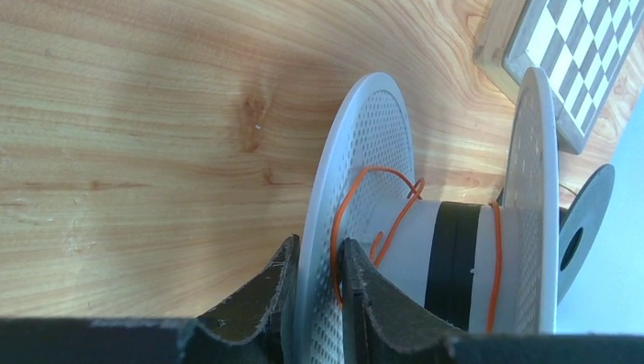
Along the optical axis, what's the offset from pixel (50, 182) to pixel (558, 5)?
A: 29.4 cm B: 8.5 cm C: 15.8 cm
C
